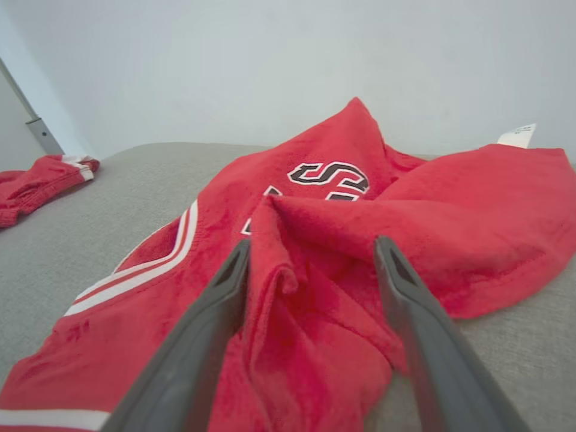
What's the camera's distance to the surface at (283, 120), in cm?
61.0 cm
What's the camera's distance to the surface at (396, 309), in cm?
7.8 cm
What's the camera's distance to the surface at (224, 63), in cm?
61.3 cm
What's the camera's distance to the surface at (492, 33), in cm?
36.5 cm
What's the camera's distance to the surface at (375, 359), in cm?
13.8 cm
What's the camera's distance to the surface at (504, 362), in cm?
11.8 cm
